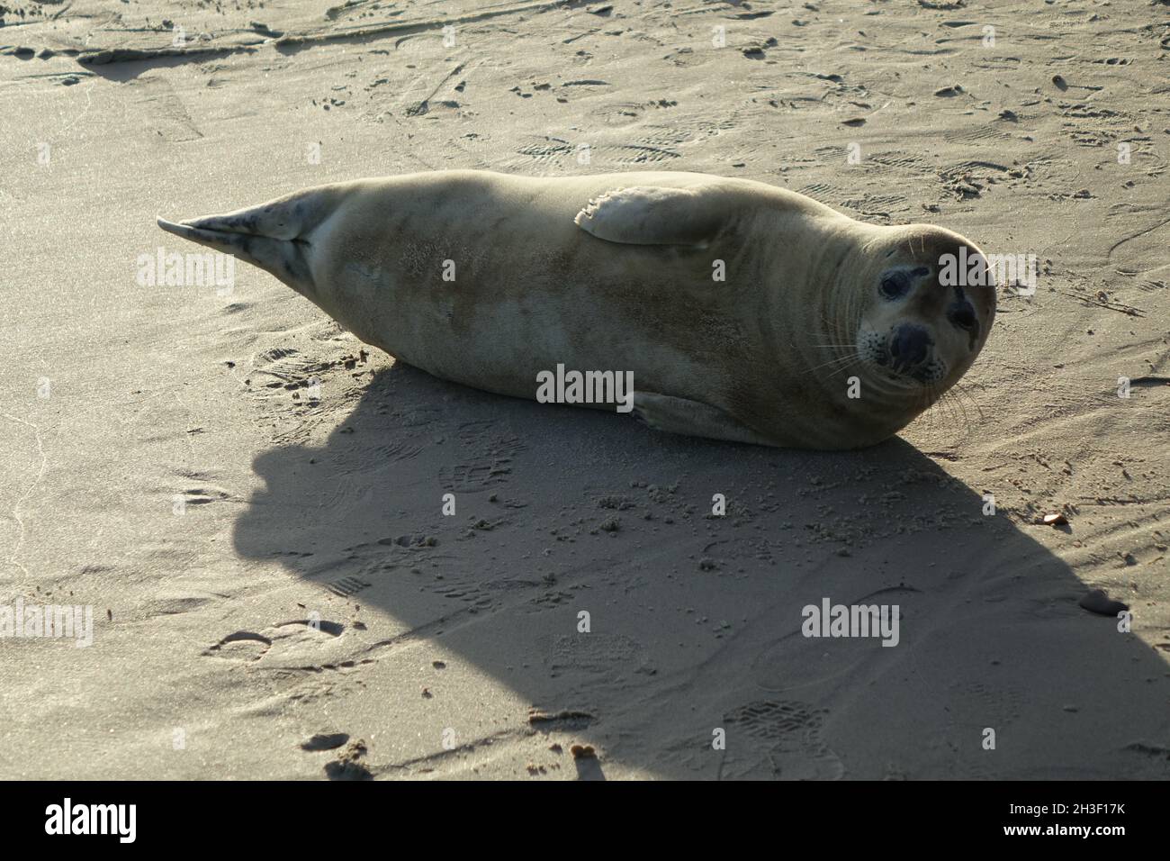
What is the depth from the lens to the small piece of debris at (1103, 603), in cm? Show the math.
Edges: (1078, 600), (1128, 609)
Physical size across the line of sight ≈ 14.6 cm
Size in the image = √((1128 - 1078)² + (609 - 600)²) = 51 px
Focal length ≈ 1280 px
Depth = focal length · physical size / size in the image = 1280 · 14.6 / 51 = 366.4 cm
